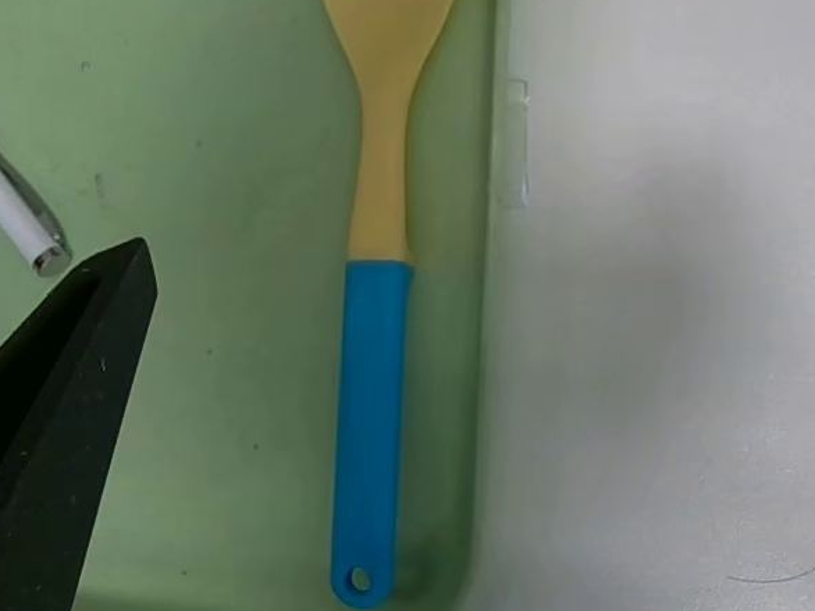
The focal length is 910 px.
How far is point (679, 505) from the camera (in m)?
0.205
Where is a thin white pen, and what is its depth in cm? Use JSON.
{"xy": [41, 248], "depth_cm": 23.2}
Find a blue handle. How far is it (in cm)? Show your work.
Position in the image: (369, 419)
Opposite edges: (359, 607), (379, 260)
Size in the image = sqrt((379 - 359)^2 + (607 - 260)^2) = 348 px
Real size ≈ 7.7 cm
Distance from the camera = focal length * real size / size in the image = 910 * 7.7 / 348 = 20.1 cm
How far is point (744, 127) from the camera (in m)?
0.206
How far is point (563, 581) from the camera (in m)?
0.210
